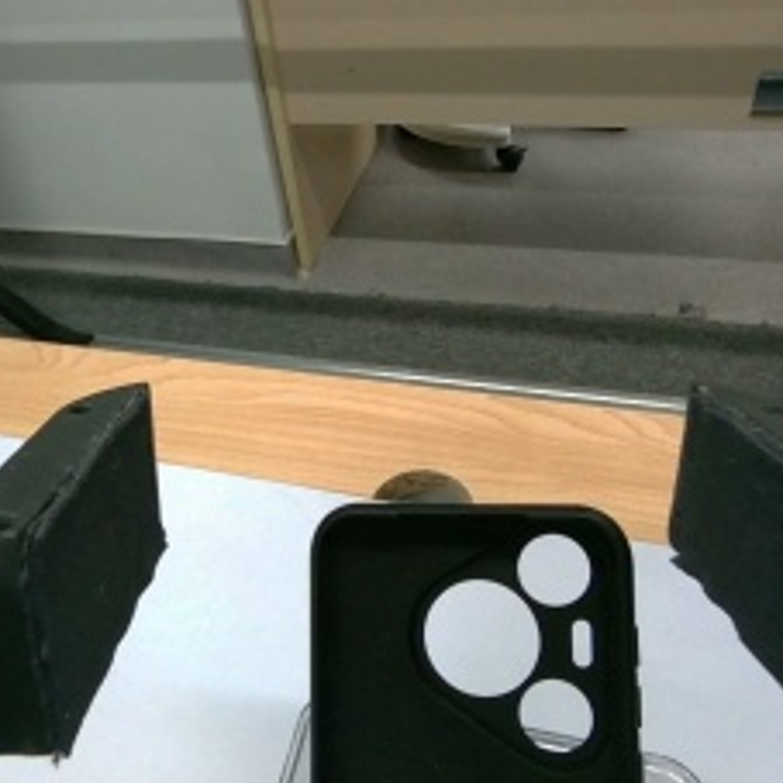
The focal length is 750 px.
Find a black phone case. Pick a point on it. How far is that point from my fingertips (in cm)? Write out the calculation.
Where the fingertips would meet: at (409, 426), depth ~ 11.2 cm
Black phone case: at (408, 736), depth ~ 18.7 cm
Forward = object depth - fingertip depth = 18.7 - 11.2 = 7.5 cm
Right of the fingertips ~ 0.6 cm
Down from the fingertips ~ 8.2 cm
Total distance = sqrt(forward**2 + right**2 + down**2) = sqrt(7.5**2 + 0.6**2 + 8.2**2) = 11.1 cm
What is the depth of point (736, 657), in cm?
26.6
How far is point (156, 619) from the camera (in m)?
0.31
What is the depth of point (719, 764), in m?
0.24
